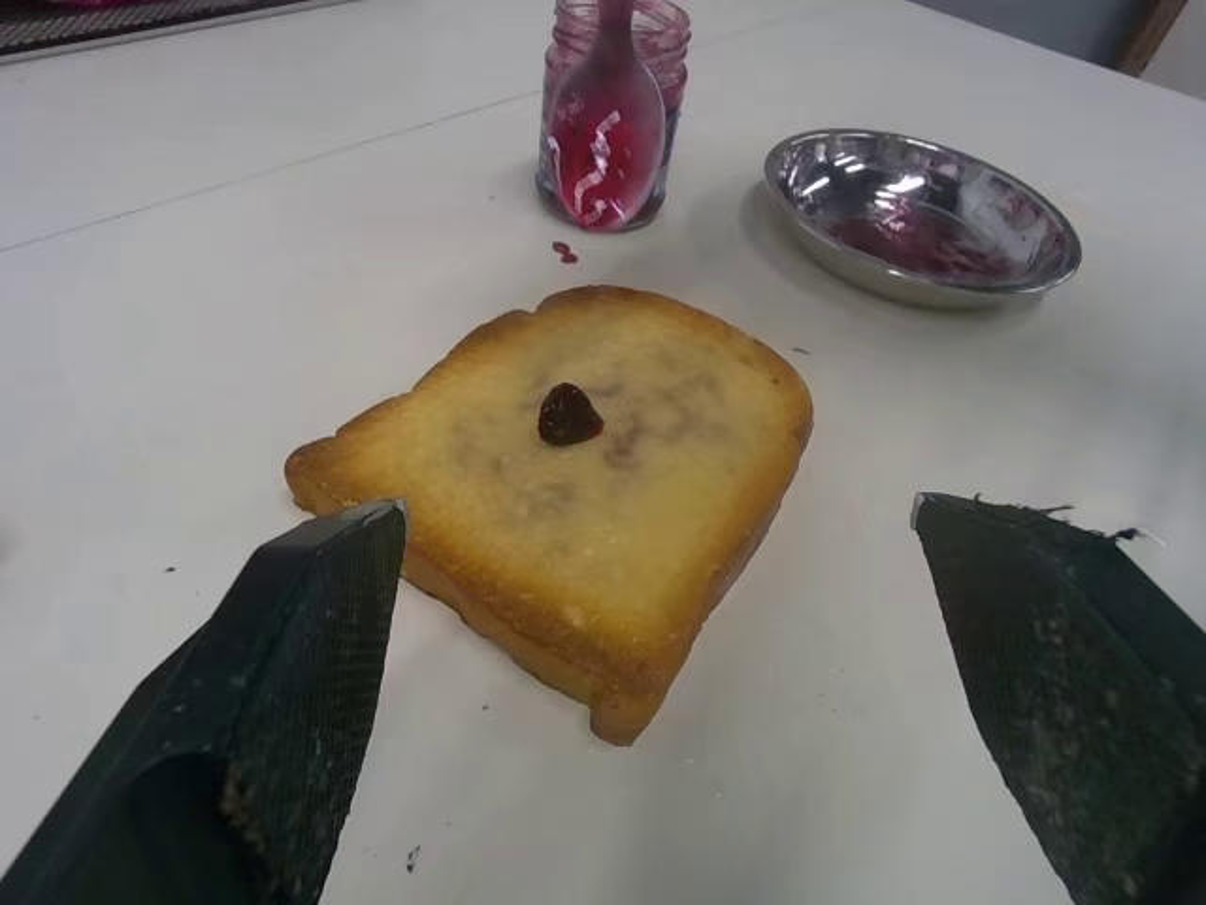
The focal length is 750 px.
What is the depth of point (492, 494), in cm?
19.2
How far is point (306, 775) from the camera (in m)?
0.068
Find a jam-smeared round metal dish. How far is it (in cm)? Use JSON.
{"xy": [924, 213], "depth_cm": 36.1}
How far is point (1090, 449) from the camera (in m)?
0.265
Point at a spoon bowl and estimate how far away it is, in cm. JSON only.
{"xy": [615, 127], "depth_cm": 28.4}
